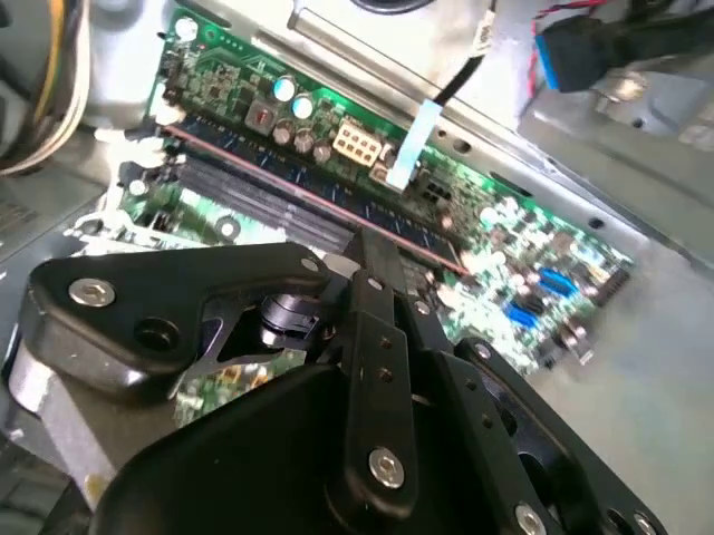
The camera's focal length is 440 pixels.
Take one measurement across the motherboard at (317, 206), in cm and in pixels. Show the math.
Physical span ≈ 23.3 cm
Edge pixels: (162, 137), (589, 327)
Apparent span = √((589 − 162)² + (327 − 137)²) = 467 px
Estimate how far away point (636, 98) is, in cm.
13.2
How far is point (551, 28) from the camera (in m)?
0.150
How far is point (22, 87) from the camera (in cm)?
18.8
